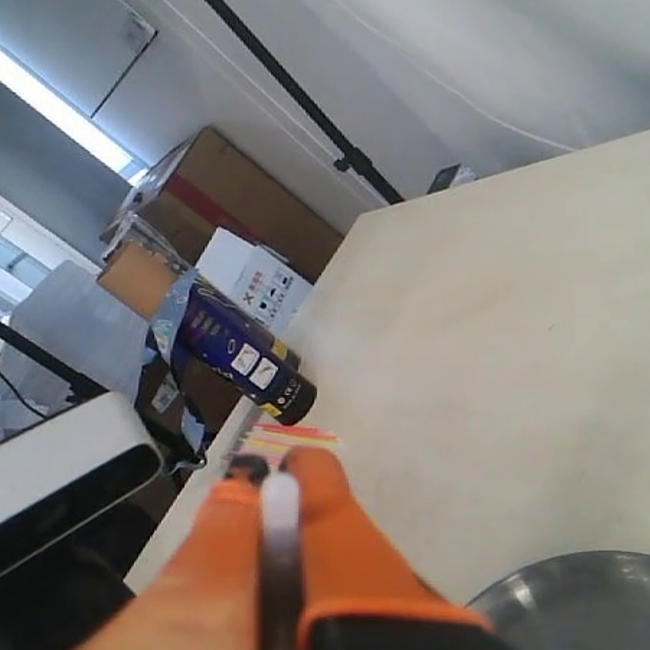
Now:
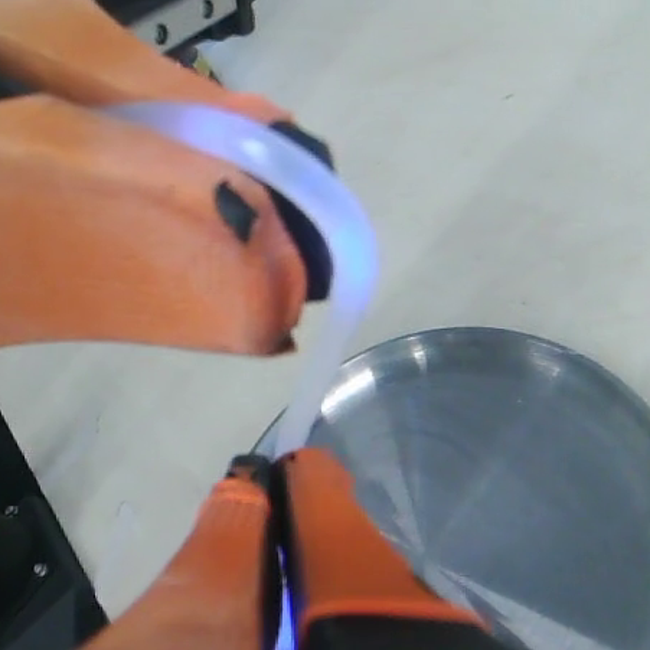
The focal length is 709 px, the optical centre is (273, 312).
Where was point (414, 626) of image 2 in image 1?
on the gripper
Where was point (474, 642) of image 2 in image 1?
on the gripper
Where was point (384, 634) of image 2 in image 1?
on the gripper
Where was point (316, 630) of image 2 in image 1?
on the gripper
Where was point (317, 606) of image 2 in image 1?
on the gripper
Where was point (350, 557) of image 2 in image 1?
on the gripper
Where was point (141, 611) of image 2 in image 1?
on the gripper
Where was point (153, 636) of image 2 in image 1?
on the gripper
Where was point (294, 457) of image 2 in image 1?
on the gripper
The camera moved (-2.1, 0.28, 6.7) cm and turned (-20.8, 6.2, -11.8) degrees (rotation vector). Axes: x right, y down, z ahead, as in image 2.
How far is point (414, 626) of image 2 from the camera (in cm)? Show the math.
In image 1: it moves with the camera, so can't triangulate
Depth ≈ 6.8 cm
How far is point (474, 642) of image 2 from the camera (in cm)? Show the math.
In image 1: it moves with the camera, so can't triangulate
Depth ≈ 6.6 cm
